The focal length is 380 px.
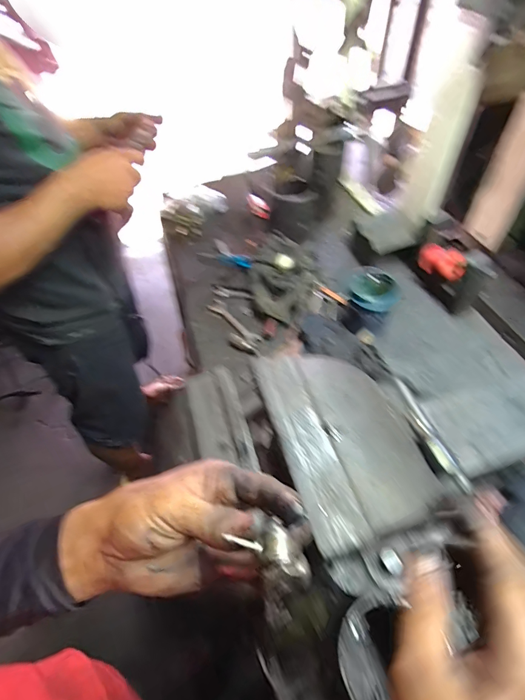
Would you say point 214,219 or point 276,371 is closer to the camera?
point 276,371

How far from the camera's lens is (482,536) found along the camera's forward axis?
221mm

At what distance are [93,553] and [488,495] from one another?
56.0 cm

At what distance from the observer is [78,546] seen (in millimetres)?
250

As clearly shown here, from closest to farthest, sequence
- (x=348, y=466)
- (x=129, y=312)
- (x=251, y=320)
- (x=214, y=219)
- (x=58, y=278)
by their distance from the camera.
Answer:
(x=348, y=466)
(x=58, y=278)
(x=251, y=320)
(x=129, y=312)
(x=214, y=219)

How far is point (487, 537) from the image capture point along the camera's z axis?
22.0 cm

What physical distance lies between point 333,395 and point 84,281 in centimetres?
59.8

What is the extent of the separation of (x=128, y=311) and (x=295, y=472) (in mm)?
722

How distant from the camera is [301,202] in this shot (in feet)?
2.844

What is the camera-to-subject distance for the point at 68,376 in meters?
0.853

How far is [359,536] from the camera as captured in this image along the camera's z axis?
299mm

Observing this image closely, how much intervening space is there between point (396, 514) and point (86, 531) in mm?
238

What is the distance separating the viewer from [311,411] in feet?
1.217

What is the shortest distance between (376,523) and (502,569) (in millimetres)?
108

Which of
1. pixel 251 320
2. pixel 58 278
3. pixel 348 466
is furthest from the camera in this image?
pixel 251 320

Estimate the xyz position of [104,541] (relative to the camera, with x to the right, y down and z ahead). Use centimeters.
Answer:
(-10.1, 12.2, 23.9)

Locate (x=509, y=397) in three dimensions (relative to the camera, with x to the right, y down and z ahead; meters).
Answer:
(0.323, 0.062, 0.507)

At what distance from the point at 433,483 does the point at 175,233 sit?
0.836 m

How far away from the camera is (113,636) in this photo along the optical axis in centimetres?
124.5

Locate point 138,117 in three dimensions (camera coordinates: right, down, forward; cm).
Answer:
(-22.8, -42.6, 68.8)

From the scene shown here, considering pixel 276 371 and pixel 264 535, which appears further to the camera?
pixel 276 371

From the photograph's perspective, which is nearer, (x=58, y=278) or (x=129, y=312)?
(x=58, y=278)

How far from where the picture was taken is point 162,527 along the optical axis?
0.746 ft
